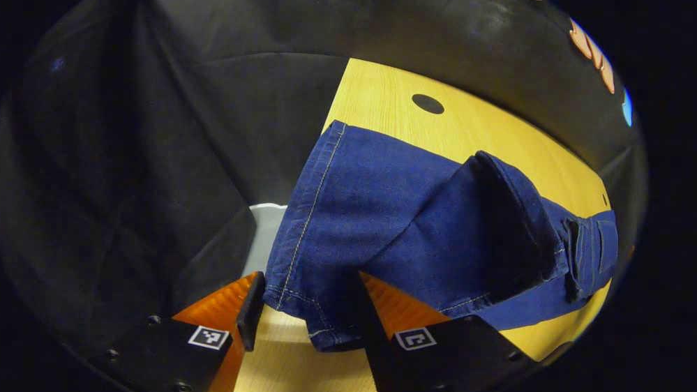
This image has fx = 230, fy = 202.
The estimated depth of the cuffs seen at (x=313, y=313) from the camera is 12.3 cm.
Ranking the blue jeans seen at (x=396, y=212) and the surface at (x=237, y=38) by depth, the farther comes out as the surface at (x=237, y=38).
The camera is separated from the yellow table seen at (x=383, y=93) by 30.7 cm.
The estimated depth of the surface at (x=321, y=342) from the camera is 11.0 cm.
Looking through the camera, the surface at (x=210, y=98) is about 37.6 cm away.
Of the surface at (x=349, y=68) and the surface at (x=298, y=90), the one nearer the lens is the surface at (x=349, y=68).
